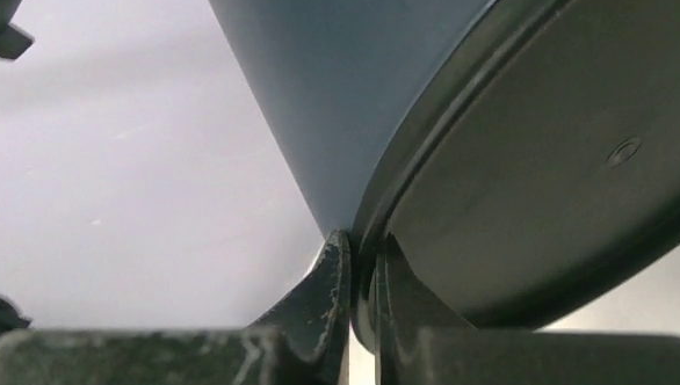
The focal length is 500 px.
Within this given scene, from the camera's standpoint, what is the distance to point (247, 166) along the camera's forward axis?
2.756 feet

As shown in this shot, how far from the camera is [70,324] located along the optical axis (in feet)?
2.57

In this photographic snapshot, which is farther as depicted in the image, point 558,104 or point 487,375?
point 558,104

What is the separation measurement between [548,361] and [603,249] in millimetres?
226

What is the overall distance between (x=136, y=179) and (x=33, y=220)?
0.486 feet

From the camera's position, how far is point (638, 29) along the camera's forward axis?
12.6 cm

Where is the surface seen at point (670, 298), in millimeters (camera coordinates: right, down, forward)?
(254, 82, 370)

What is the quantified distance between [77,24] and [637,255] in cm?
74.3

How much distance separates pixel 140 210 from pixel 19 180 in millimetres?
164

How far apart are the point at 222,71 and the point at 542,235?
0.69 m

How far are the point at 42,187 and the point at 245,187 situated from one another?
289 mm

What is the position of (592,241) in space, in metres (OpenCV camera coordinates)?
(0.113, 0.022, 0.218)

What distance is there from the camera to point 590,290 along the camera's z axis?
0.776 ft

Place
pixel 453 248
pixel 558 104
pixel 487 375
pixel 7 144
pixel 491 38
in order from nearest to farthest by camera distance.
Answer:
pixel 487 375 → pixel 491 38 → pixel 558 104 → pixel 453 248 → pixel 7 144

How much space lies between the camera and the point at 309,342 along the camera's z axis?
7.1cm

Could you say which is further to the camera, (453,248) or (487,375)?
(453,248)

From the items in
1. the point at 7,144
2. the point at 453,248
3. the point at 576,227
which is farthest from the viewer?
the point at 7,144

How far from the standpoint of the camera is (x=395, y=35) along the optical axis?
11.2 centimetres

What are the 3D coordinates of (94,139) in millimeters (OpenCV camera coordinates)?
(-356, -77, 746)

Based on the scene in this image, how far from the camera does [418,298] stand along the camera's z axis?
0.09 metres

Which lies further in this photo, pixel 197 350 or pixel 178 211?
pixel 178 211

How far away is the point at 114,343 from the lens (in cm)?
3.5

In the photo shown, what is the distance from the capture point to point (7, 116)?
2.302ft
